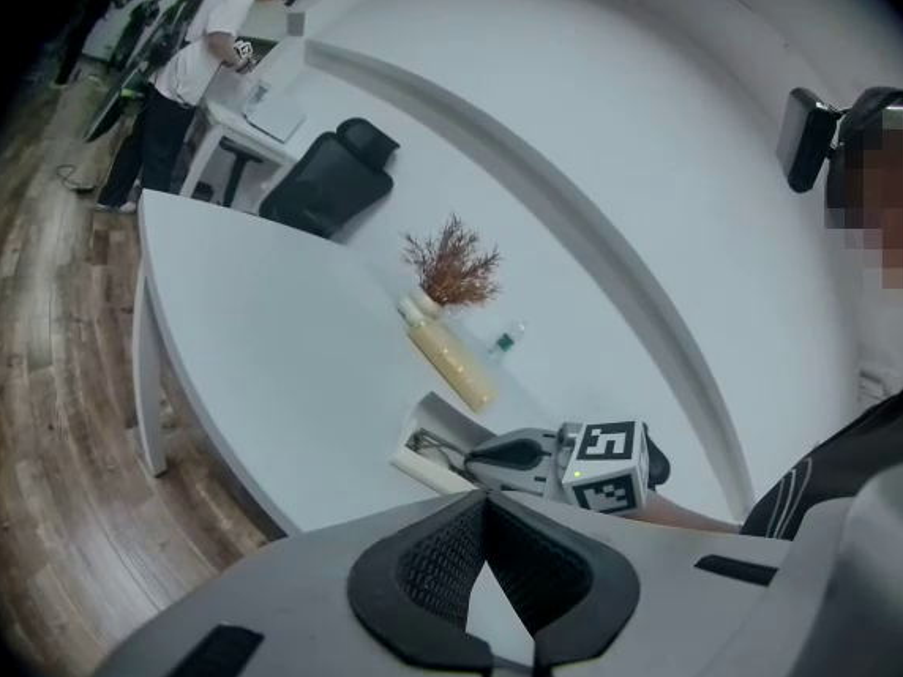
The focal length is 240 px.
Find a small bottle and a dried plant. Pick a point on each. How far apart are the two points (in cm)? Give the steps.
Small bottle: at (517, 330), depth ≈ 101.9 cm
Dried plant: at (450, 264), depth ≈ 48.3 cm
Offset in the image plane ≈ 23.2 cm
Depth offset = 101.9 − 48.3 = 53.6 cm
Straight-line distance = √(offset in the image plane² + depth offset²) = √(23.2² + 53.6²) = 58.4 cm
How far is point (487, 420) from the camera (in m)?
0.495
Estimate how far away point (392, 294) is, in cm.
60.7
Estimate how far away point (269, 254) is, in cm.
27.6
